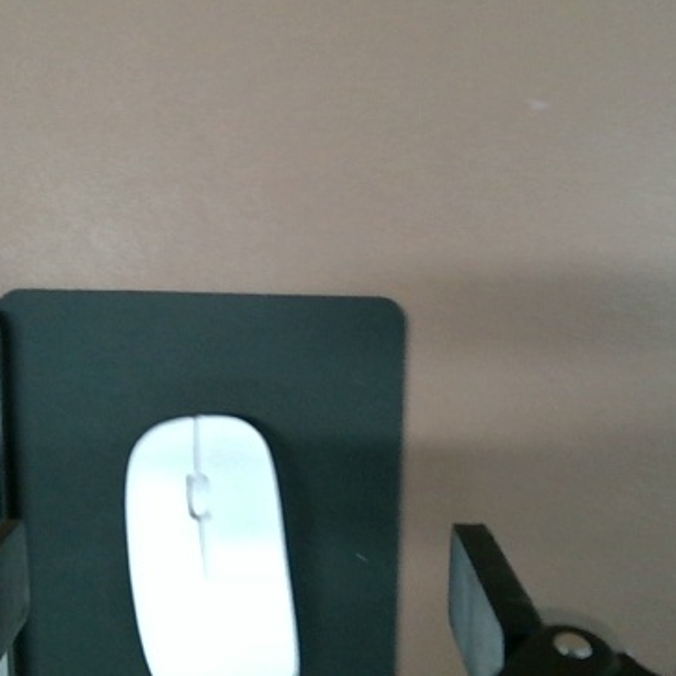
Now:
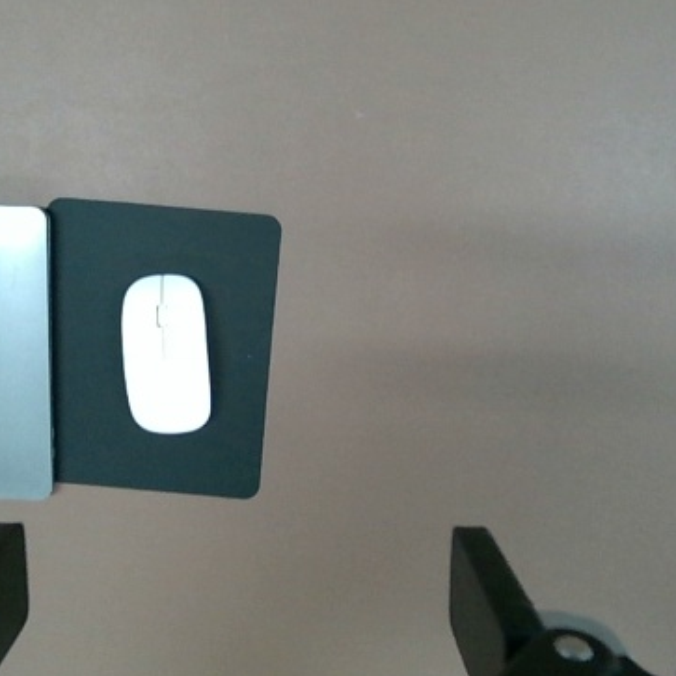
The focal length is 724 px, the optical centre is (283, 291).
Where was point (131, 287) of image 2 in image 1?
[140, 443]
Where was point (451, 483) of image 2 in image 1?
out of view
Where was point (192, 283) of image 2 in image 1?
[251, 431]
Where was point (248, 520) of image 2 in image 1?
out of view
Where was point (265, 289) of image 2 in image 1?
[384, 432]
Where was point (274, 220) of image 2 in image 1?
[392, 306]
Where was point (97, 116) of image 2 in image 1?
[73, 145]
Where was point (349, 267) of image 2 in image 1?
[537, 382]
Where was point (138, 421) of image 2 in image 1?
out of view
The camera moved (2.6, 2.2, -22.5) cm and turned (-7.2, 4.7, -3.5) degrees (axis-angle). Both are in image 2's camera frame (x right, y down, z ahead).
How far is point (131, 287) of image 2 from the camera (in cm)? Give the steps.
Same point in image 1: (140, 443)
Lens distortion: small
With the camera's turn undone = (140, 443) rotated by (7.2, -4.7, 3.5) degrees = (74, 341)
Shift in x = 74 - 131 = -57 px
Pixels from centre = 74 - 283 = -209 px
Depth = (focal length * move right - pixels from centre * move ahead) / shift = (724 * 2.6 - (-209) * (-22.5)) / (-57) = (1882.4 - 4702.5) / (-57) = -2820.1 / (-57) = 49.5 cm
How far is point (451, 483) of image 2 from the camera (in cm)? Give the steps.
Same point in image 1: out of view, so can't triangulate
Estimated depth ≈ 52.8 cm
